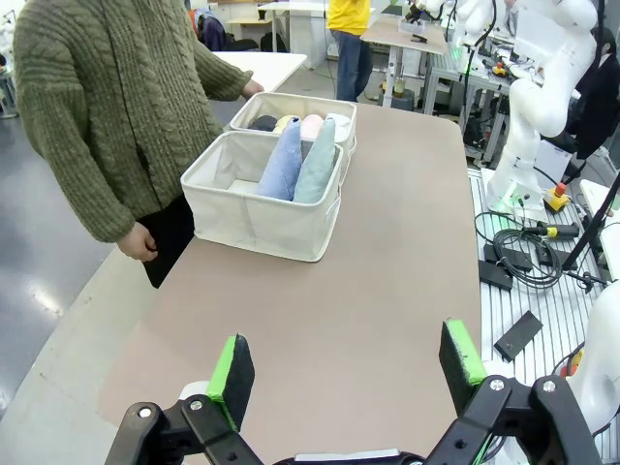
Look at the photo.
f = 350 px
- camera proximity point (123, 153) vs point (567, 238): point (123, 153)
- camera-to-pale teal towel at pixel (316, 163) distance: 662 mm
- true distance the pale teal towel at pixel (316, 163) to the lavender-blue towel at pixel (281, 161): 71 mm
